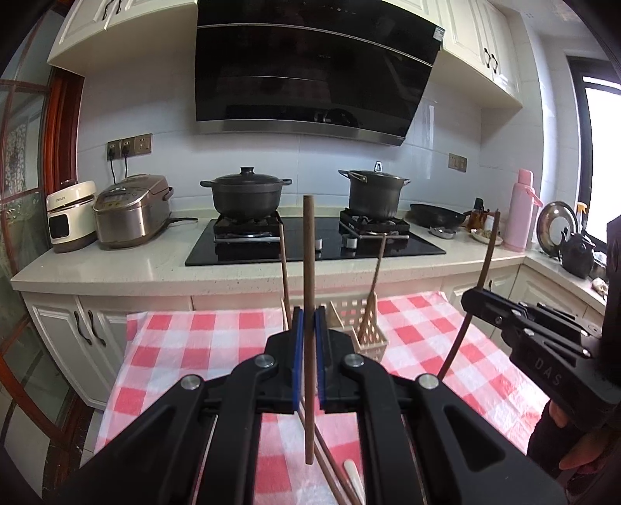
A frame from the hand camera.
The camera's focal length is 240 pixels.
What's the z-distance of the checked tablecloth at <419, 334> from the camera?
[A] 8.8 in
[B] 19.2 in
B
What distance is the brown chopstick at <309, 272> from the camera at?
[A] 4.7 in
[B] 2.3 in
A
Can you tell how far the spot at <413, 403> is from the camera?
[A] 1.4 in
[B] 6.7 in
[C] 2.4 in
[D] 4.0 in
C
